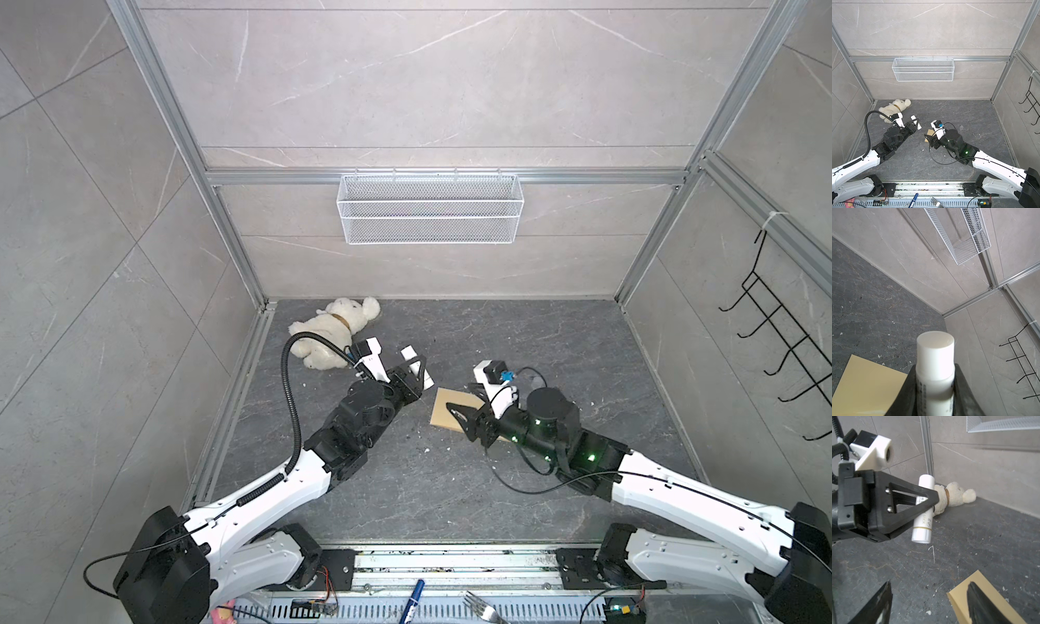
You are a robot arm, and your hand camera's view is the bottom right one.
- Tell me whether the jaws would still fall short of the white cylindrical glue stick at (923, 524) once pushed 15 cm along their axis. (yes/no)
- no
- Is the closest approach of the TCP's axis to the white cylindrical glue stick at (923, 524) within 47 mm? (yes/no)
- yes
